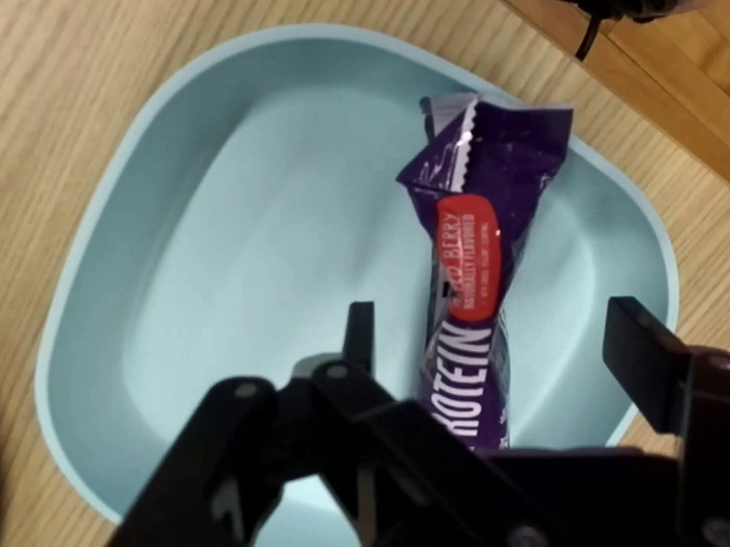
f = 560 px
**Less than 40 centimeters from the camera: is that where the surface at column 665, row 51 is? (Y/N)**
N

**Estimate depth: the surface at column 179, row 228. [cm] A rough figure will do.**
It's 19 centimeters away.

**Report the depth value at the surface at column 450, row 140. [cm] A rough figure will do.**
Its depth is about 16 centimeters.

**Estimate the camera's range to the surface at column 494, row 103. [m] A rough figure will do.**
Around 0.15 meters.

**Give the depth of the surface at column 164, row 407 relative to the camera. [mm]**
Close to 212 millimeters.

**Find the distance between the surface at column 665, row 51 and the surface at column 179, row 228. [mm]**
Straight line: 1017 millimeters.

